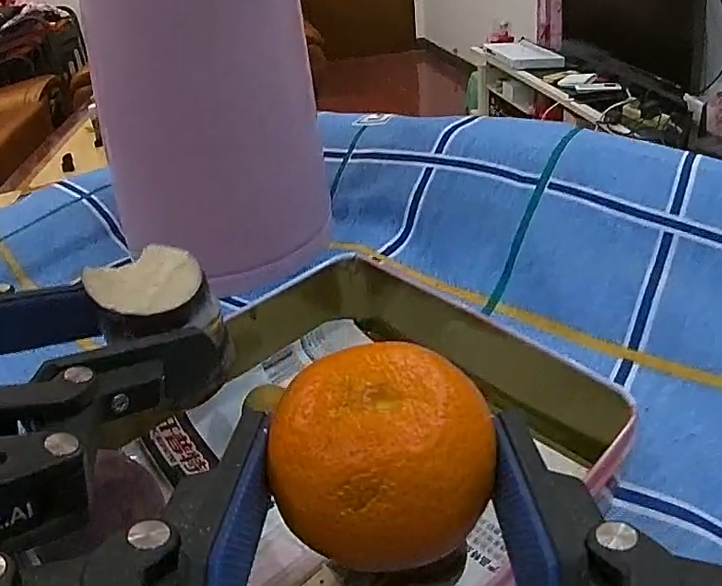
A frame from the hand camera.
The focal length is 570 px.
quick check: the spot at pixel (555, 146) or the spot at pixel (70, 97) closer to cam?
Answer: the spot at pixel (555, 146)
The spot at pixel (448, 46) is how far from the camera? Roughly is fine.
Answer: 3581 millimeters
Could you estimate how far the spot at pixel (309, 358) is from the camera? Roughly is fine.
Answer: 263 millimeters
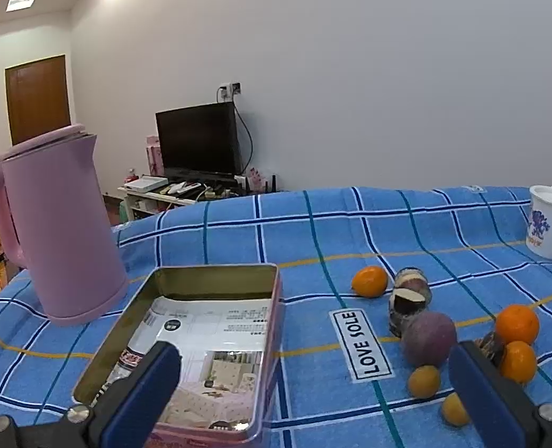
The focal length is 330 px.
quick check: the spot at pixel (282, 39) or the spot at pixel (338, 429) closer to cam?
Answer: the spot at pixel (338, 429)
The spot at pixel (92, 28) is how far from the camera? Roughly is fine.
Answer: 2702 millimeters
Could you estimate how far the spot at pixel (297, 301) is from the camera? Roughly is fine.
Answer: 351 millimeters
